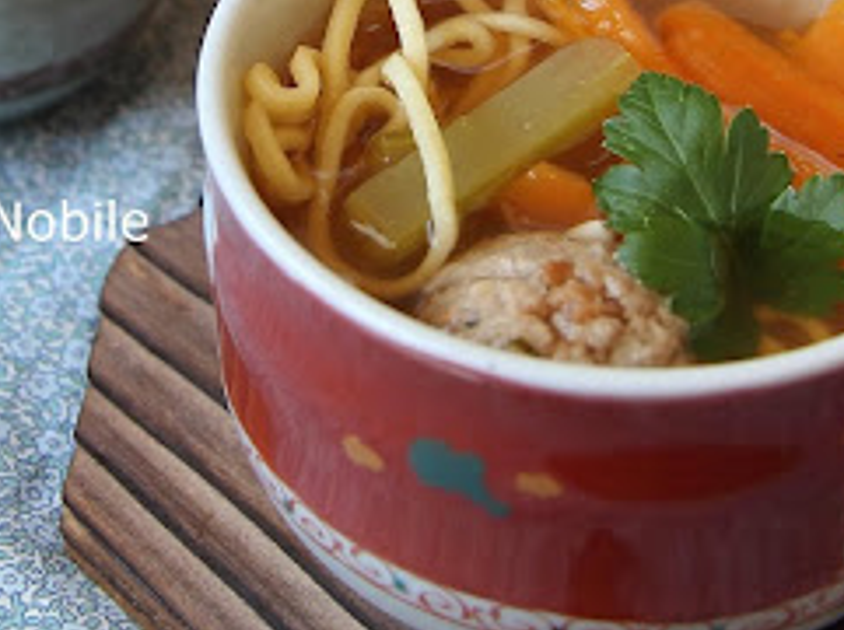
The length of the meatball at x=555, y=302 is what?
a: 34mm
b: 24mm
c: 17mm
a: 34mm
Ignore everything else; how wide is the celery piece at x=495, y=141, in millimeters?
11mm
Could you tell me how far apart the carrot slice at x=803, y=103 and the celery piece at x=495, y=141 really are?
a: 49mm
b: 22mm
a: 49mm
